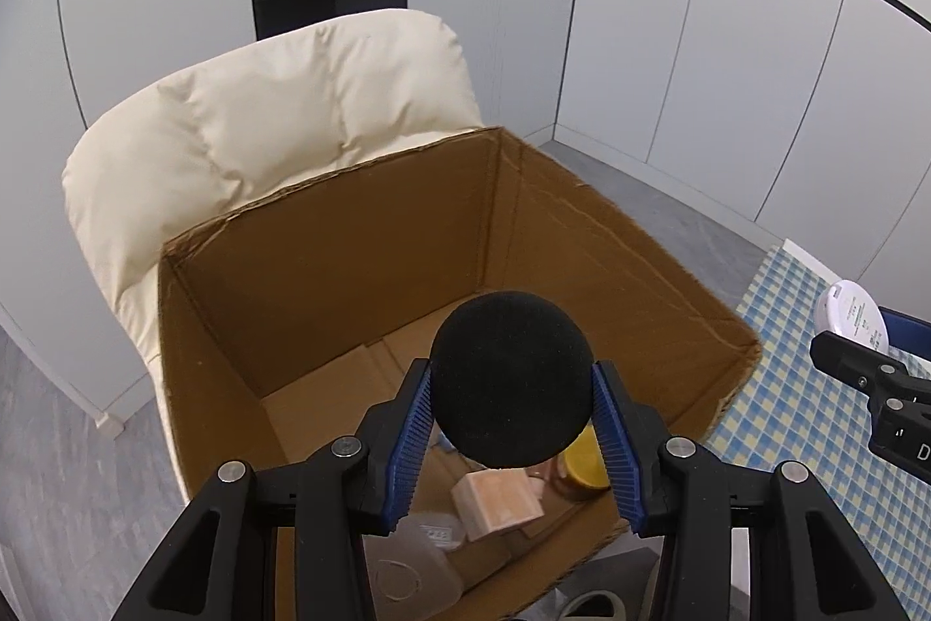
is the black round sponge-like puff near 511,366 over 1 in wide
Yes
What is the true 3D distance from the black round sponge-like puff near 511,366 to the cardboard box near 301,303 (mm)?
Around 269 mm
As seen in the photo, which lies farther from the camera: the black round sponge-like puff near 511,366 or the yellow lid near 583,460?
The yellow lid
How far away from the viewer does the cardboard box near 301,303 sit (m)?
Around 0.307 m
